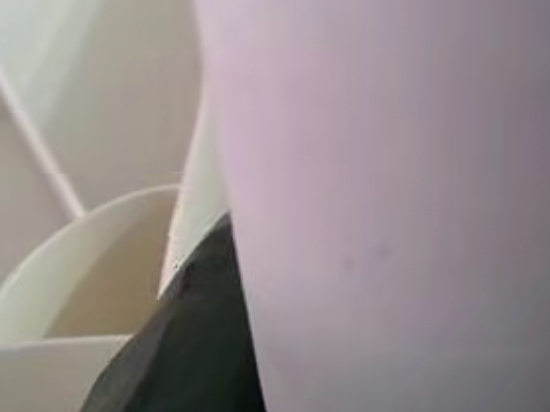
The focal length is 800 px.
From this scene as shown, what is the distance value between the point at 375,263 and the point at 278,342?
12 millimetres

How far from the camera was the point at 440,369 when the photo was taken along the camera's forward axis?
0.050 m

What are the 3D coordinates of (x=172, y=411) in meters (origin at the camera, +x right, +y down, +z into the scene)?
(-0.007, 0.014, 0.059)

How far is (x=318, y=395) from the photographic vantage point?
0.056 metres

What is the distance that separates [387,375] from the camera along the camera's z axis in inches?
2.03

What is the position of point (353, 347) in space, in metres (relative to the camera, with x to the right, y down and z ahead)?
(0.005, 0.009, 0.052)

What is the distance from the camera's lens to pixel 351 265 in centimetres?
5.0

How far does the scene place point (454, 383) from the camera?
0.165ft

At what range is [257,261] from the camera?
0.057 metres

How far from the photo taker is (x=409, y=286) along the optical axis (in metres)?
0.049

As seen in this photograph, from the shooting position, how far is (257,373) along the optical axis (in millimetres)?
63

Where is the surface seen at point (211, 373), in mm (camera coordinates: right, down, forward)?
(-4, 12, 61)

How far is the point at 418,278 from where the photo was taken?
4.9 centimetres
